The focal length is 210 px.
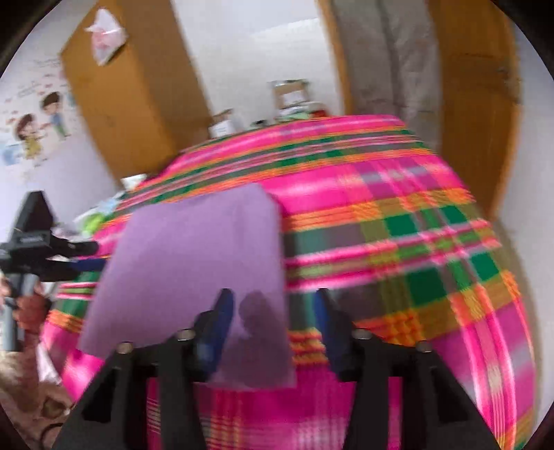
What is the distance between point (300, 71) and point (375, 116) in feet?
3.21

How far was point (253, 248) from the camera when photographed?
0.594 ft

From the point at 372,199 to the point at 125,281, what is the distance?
11.32 inches

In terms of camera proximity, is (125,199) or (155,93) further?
(155,93)

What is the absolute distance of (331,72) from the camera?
41.12 inches

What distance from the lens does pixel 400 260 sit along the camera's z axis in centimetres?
17.4

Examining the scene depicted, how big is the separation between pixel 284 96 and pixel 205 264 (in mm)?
1327

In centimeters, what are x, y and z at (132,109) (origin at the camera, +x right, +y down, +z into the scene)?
(-85.8, -76.9, 89.0)

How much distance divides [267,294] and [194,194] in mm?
294

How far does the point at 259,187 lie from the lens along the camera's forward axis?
245mm

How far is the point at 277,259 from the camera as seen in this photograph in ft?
0.56

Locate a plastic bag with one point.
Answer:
(103, 37)

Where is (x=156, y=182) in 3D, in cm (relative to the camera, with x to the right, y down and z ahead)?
(-32.6, -15.1, 50.4)

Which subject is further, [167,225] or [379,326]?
[167,225]

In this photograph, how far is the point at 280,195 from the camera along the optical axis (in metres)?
0.29

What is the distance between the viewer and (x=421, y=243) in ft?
0.58

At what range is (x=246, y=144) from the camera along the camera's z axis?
0.49 metres

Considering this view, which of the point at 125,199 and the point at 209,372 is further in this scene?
the point at 125,199
